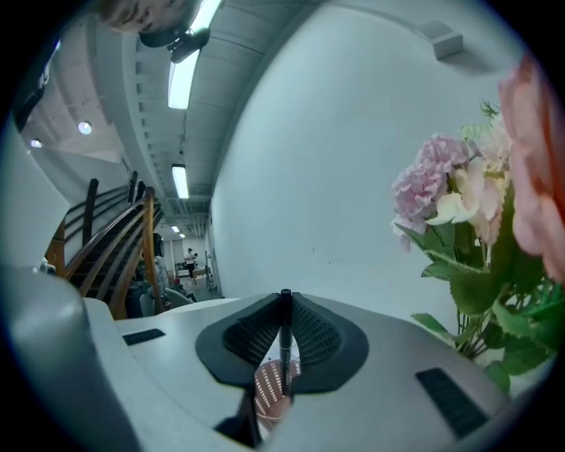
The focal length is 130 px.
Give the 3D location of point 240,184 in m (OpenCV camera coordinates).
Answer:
(-0.338, -0.327, 0.986)

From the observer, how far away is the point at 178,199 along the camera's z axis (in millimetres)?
2957

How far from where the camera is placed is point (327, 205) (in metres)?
0.348

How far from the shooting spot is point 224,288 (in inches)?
86.43

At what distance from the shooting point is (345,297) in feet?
1.011

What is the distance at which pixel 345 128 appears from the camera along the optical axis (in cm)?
27.6

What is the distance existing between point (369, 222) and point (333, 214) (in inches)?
3.82

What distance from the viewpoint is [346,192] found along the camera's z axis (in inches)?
11.73

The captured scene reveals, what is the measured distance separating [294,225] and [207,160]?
8.382ft

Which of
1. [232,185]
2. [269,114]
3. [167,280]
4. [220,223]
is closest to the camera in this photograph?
[269,114]

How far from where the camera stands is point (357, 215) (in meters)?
0.280

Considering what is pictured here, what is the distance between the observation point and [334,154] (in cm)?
31.5

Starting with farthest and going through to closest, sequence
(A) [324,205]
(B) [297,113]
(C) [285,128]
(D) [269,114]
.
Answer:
1. (D) [269,114]
2. (C) [285,128]
3. (B) [297,113]
4. (A) [324,205]

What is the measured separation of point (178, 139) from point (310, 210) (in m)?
2.359

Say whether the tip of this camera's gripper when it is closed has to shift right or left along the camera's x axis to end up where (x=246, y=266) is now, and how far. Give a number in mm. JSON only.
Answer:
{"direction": "left", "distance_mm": 276}

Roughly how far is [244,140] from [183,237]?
4452 mm

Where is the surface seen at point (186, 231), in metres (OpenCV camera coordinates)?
(-3.295, 0.163, 3.942)

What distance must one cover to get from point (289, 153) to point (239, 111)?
117.5 cm

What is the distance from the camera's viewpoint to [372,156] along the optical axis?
0.778 ft

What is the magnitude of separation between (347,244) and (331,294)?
0.518 ft

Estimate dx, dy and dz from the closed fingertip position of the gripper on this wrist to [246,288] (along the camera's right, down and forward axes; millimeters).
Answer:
(-303, 458, 927)

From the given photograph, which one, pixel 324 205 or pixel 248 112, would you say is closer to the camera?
pixel 324 205

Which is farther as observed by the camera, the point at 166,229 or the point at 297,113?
the point at 166,229

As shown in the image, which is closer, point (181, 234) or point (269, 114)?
point (269, 114)

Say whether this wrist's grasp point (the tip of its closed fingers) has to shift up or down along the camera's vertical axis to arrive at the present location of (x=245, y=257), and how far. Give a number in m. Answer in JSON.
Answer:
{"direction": "down", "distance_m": 0.177}

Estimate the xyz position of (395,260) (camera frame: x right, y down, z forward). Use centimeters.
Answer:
(22.0, 6.7, 21.3)

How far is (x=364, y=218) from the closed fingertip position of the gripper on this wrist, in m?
0.254
